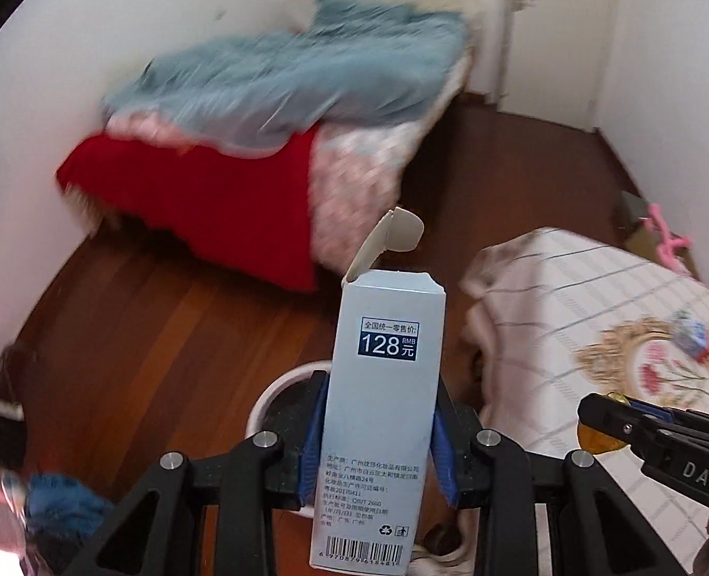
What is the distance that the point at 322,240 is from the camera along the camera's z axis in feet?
2.367

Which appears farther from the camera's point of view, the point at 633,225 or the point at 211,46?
the point at 211,46

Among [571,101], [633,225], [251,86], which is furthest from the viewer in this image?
[571,101]

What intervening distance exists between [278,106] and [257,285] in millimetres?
611

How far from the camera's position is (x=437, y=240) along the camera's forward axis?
1.100 meters

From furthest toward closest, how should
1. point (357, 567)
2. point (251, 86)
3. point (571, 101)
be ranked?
point (571, 101)
point (251, 86)
point (357, 567)

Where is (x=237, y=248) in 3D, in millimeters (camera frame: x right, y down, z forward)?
(-335, -114, 867)

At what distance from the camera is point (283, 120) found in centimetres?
55.8

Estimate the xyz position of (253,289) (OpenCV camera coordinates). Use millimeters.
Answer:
(-331, 5, 1006)

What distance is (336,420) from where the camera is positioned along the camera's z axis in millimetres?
93

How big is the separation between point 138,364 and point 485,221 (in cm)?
135.7

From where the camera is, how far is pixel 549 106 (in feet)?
6.045

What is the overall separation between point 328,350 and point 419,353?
779 mm

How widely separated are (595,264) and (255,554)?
0.560m

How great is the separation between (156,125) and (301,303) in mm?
696

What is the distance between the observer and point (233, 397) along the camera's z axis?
2.554ft

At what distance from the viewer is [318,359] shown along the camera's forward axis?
838 millimetres

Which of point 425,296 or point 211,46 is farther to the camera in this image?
point 211,46

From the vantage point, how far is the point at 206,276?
1060 mm

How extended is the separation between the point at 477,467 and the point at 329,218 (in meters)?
0.644

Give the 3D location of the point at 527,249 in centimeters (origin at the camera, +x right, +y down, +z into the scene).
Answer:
(28.6, -6.6, 47.0)

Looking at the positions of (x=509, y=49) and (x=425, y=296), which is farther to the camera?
(x=509, y=49)

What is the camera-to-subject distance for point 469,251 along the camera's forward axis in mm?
1058
